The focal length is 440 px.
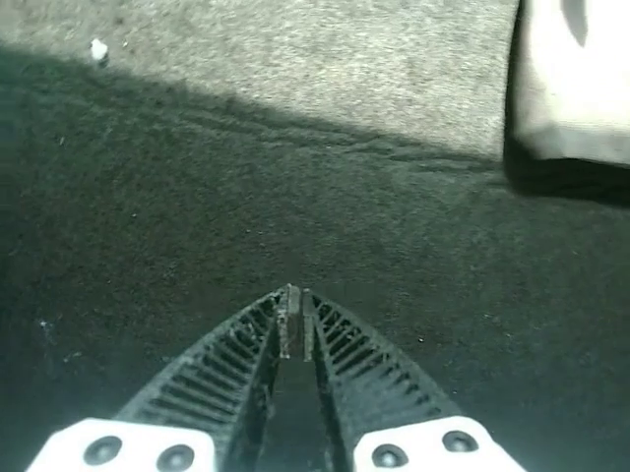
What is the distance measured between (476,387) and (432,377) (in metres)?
0.024

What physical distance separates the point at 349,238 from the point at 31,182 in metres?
0.168

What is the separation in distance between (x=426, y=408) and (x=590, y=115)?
195 mm

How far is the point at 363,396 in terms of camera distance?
9.2 cm

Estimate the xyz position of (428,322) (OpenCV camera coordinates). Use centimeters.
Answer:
(5.5, 4.6, 23.7)

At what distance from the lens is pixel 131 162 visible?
233mm

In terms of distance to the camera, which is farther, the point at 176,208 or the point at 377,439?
the point at 176,208

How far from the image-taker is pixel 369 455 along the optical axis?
0.247 ft

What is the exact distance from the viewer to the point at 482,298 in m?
0.238

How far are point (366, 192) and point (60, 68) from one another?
0.568 feet

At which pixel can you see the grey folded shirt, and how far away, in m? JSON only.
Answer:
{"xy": [577, 84], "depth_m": 0.224}

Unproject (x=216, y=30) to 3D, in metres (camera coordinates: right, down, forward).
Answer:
(-0.057, -0.108, 0.235)

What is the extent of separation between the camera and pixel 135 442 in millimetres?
74

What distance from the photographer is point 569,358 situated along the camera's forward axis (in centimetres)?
23.8

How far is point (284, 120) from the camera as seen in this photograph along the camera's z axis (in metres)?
0.237

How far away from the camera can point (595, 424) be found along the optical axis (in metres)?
0.238

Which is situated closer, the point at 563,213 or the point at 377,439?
the point at 377,439

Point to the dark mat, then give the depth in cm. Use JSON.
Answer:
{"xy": [196, 196], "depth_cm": 23.5}
